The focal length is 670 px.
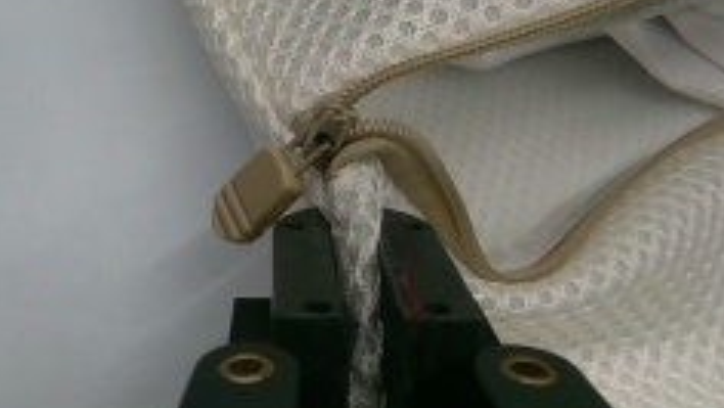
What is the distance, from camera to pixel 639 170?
0.178 metres

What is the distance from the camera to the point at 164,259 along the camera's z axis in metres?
0.125

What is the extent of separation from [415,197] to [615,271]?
5.1cm

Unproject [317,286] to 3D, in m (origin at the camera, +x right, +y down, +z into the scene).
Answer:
(-0.006, 0.010, 0.084)

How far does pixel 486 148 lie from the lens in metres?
0.168

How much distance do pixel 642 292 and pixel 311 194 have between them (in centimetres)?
7.8

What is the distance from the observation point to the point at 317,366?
77 millimetres

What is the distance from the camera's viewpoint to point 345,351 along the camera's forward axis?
78mm

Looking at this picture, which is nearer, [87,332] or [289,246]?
[289,246]

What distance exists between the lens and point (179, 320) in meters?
0.118

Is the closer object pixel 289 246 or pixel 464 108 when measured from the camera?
pixel 289 246

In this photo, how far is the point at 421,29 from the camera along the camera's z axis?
0.135m

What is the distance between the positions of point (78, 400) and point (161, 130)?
0.201ft

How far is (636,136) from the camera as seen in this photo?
7.21 inches

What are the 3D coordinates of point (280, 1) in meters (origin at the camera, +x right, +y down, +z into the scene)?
(-0.017, -0.041, 0.137)

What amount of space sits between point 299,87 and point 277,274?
0.047 m

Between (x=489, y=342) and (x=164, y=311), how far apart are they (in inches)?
2.55

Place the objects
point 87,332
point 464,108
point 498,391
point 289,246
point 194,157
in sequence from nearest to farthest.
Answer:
point 498,391
point 289,246
point 87,332
point 194,157
point 464,108

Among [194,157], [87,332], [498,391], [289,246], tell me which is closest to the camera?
[498,391]

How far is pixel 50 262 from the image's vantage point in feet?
0.393

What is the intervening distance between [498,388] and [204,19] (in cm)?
10.0

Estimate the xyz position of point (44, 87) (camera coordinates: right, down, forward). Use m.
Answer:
(-0.071, -0.026, 0.142)
